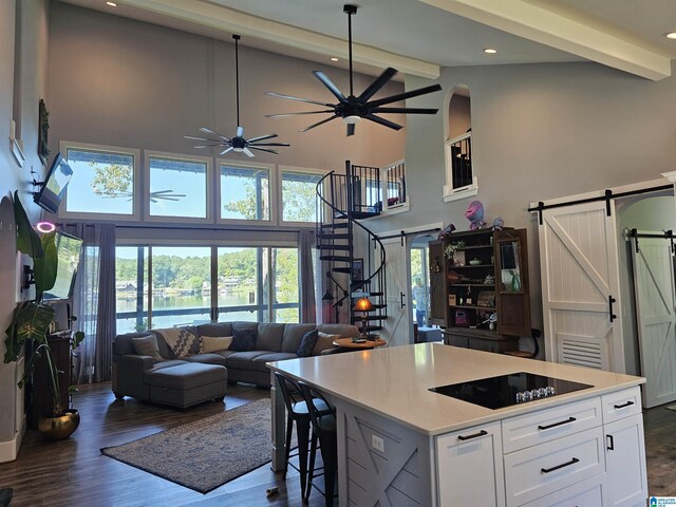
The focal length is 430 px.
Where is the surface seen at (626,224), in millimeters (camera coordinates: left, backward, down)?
(-3407, -5090, -343)

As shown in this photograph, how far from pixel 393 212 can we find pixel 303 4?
13.9 feet

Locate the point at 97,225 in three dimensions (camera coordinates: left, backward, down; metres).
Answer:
(4.10, -7.37, -0.48)

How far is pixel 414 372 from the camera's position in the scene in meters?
2.86

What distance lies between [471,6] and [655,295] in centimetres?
408

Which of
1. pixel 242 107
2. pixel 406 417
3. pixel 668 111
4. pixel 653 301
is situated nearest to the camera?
pixel 406 417

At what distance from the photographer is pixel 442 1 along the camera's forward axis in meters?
3.37

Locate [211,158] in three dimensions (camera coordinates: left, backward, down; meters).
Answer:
(2.49, -8.51, -1.86)

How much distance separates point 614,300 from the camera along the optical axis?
468 centimetres

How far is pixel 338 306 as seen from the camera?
368 inches

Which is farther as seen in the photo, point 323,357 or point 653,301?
point 653,301

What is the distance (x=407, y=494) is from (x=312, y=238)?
7.52 metres

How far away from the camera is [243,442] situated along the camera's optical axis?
4.29m

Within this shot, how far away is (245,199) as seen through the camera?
29.1 ft

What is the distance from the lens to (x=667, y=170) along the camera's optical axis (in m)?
4.27

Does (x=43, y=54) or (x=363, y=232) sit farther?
(x=363, y=232)

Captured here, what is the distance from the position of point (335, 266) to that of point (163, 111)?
4550 millimetres

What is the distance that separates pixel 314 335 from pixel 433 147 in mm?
3696

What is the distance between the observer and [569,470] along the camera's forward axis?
218 centimetres

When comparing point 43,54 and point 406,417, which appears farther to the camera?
point 43,54

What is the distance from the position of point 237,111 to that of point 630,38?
22.1 feet

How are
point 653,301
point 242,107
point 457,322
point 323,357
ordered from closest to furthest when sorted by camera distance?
1. point 323,357
2. point 653,301
3. point 457,322
4. point 242,107

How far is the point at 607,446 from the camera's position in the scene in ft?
7.70
